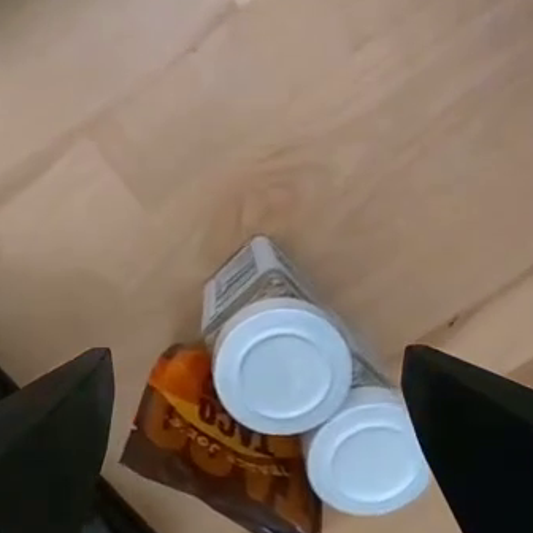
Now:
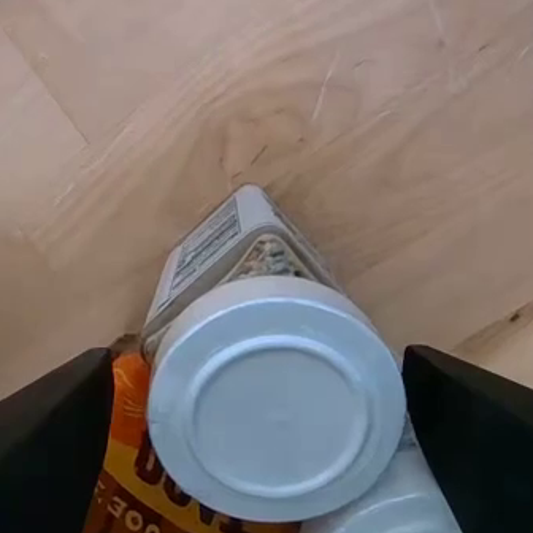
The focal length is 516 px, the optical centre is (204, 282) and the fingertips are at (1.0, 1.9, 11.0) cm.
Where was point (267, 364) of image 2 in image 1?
[275, 344]
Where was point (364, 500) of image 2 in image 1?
[335, 416]
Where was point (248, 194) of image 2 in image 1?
[259, 244]
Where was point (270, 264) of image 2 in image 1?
[276, 290]
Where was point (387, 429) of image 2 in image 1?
[343, 375]
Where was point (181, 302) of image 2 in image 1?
[225, 315]
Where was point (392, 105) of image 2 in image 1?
[352, 180]
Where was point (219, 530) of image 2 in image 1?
[253, 451]
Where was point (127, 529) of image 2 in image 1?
[200, 445]
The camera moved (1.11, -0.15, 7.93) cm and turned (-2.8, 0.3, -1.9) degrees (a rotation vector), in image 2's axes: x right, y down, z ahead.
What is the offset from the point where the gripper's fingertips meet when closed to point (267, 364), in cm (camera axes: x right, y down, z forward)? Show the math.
Same point in image 1: (275, 344)
Lens distortion: small
With the camera's turn undone = (275, 344) rotated by (2.8, -0.3, 1.9) degrees = (270, 321)
Disparity in y = 321 - 364 = -43 px
Pixels from centre = 321 - 282 = 39 px
Depth = (focal length * move down - pixels from centre * move ahead) / disparity = (516 * (-0.15) - 39 * 7.93) / (-43) = (-77.4 - 309.27) / (-43) = -386.67 / (-43) = 9.0 cm
Right of the camera = (x - centre x) * depth / focal length = (267 - 204) * 9.0 / 516 = 1.1 cm
Down from the camera = (y - centre y) * depth / focal length = (364 - 282) * 9.0 / 516 = 1.4 cm
From the fingertips = (right, down, depth) - fingertips = (1.1, 1.4, 9.0) - (1.0, 1.9, 11.0) = (0.1, -0.5, -2.0) cm
Would closing now pinch that exact spot? maybe
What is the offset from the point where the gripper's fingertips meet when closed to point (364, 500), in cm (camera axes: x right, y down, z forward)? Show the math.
Same point in image 1: (335, 416)
Lens distortion: small
With the camera's turn undone = (335, 416) rotated by (2.8, -0.3, 1.9) degrees = (327, 393)
Disparity in y = 393 - 500 = -107 px
Pixels from centre = 393 - 282 = 111 px
Depth = (focal length * move down - pixels from centre * move ahead) / disparity = (516 * (-0.15) - 111 * 7.93) / (-107) = (-77.4 - 880.23) / (-107) = -957.63 / (-107) = 8.9 cm
Right of the camera = (x - centre x) * depth / focal length = (364 - 204) * 8.9 / 516 = 2.8 cm
Down from the camera = (y - centre y) * depth / focal length = (500 - 282) * 8.9 / 516 = 3.8 cm
From the fingertips = (right, down, depth) - fingertips = (2.8, 3.8, 8.9) - (1.0, 1.9, 11.0) = (1.8, 1.9, -2.1) cm
Would closing now pinch that exact spot? maybe
